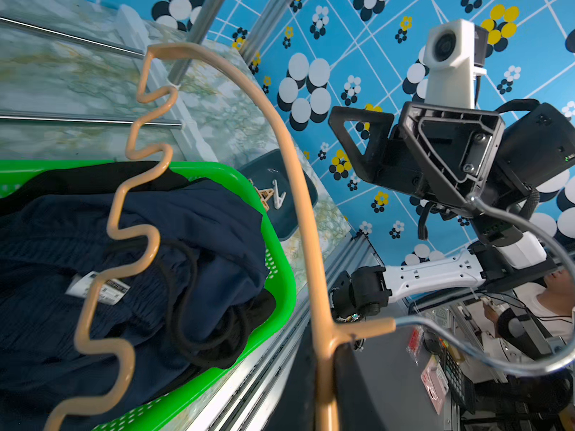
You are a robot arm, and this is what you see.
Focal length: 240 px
Looking through the camera, point (36, 386) is about 8.1 in away.
The distance between the lens and point (408, 108) is 5.2 in.
The range from the camera to point (107, 128) is 17.3 in.
Between point (119, 315) and point (392, 403), the one that comes first in depth is point (119, 315).
In the real scene, point (408, 108) and point (36, 386) are separated by 12.3 in, point to point.
